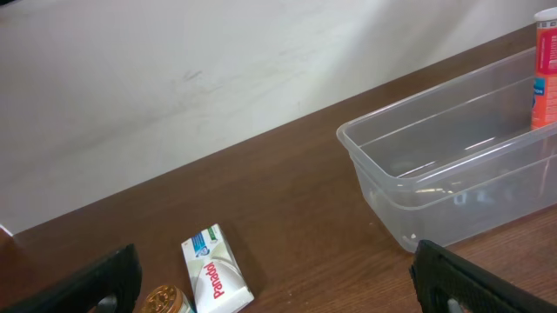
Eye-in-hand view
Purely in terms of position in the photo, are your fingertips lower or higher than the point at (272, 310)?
higher

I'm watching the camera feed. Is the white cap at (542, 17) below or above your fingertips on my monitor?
above

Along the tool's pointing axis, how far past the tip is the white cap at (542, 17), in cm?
25.8 centimetres

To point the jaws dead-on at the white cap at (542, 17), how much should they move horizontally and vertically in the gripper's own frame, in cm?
right: 27.5 centimetres; up: 7.4 centimetres

